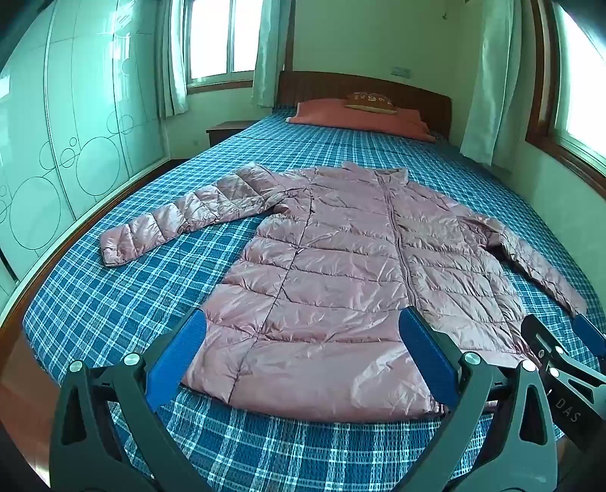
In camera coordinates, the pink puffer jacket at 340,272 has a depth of 33.1 centimeters.
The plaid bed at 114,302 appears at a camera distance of 26.6 centimeters.
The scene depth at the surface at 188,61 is 168.9 centimeters.
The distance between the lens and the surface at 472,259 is 36.5 centimeters.
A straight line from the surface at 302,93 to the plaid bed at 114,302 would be 193.4 centimeters long.
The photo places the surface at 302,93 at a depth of 163.9 centimeters.
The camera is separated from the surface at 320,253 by 36.2 centimeters.
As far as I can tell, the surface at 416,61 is 133.8 centimeters from the camera.
